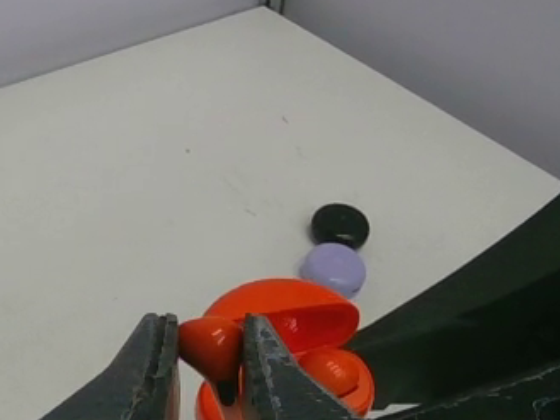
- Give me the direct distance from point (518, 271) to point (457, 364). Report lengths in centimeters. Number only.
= 3.7
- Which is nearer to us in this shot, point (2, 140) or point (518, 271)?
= point (518, 271)
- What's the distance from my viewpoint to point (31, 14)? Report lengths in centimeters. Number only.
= 66.7
